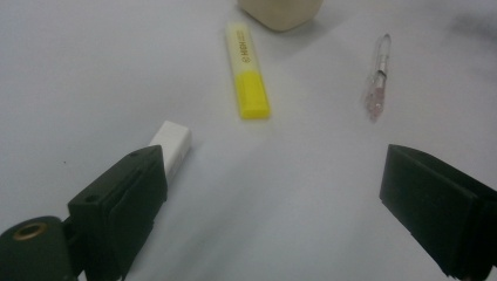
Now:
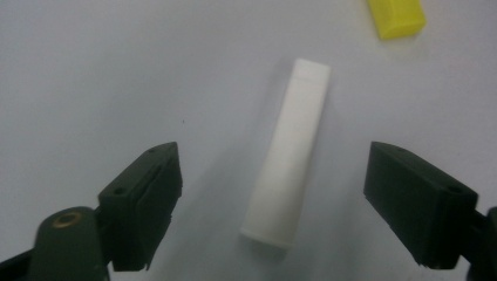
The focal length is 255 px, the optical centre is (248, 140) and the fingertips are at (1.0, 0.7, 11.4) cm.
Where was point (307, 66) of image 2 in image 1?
[171, 126]
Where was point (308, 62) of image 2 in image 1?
[173, 123]
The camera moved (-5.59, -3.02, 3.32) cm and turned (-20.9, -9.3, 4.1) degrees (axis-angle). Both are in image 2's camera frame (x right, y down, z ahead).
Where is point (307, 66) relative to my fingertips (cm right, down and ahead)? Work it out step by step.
Same point in image 1: (171, 126)
Lens distortion: small
Without the rotation = (171, 126) rotated by (20.9, 9.3, -4.1) degrees = (206, 33)
Parallax in x = 206 - 307 = -101 px
Pixels from centre = 206 - 248 = -42 px
Depth = (focal length * move right - pixels from centre * move ahead) / parallax = (255 * (-5.59) - (-42) * 3.32) / (-101) = (-1425.45 - (-139.44)) / (-101) = -1286.01 / (-101) = 12.7 cm
Right of the camera = (x - centre x) * depth / focal length = (307 - 248) * 12.7 / 255 = 2.9 cm
Down from the camera = (y - centre y) * depth / focal length = (66 - 140) * 12.7 / 255 = -3.7 cm
From the fingertips = (right, down, depth) - fingertips = (2.9, -3.7, 12.7) - (1.0, 0.7, 11.4) = (1.9, -4.4, 1.3) cm
Would the fingertips close on that exact spot? no
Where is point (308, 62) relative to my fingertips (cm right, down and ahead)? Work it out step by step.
Same point in image 1: (173, 123)
Lens distortion: small
Without the rotation = (173, 123) rotated by (20.9, 9.3, -4.1) degrees = (207, 30)
Parallax in x = 207 - 308 = -101 px
Pixels from centre = 207 - 248 = -41 px
Depth = (focal length * move right - pixels from centre * move ahead) / parallax = (255 * (-5.59) - (-41) * 3.32) / (-101) = (-1425.45 - (-136.12)) / (-101) = -1289.33 / (-101) = 12.8 cm
Right of the camera = (x - centre x) * depth / focal length = (308 - 248) * 12.8 / 255 = 3.0 cm
Down from the camera = (y - centre y) * depth / focal length = (62 - 140) * 12.8 / 255 = -3.9 cm
From the fingertips = (right, down, depth) - fingertips = (3.0, -3.9, 12.8) - (1.0, 0.7, 11.4) = (2.0, -4.6, 1.4) cm
Would the fingertips close on that exact spot? no
